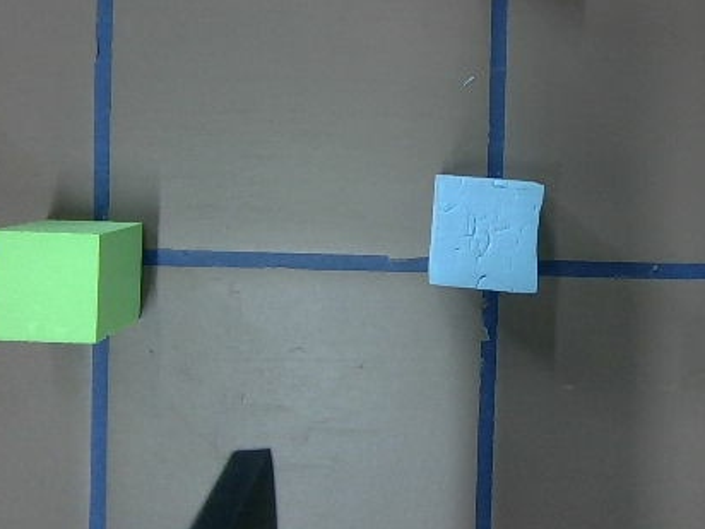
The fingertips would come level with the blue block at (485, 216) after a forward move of 10.6 in.
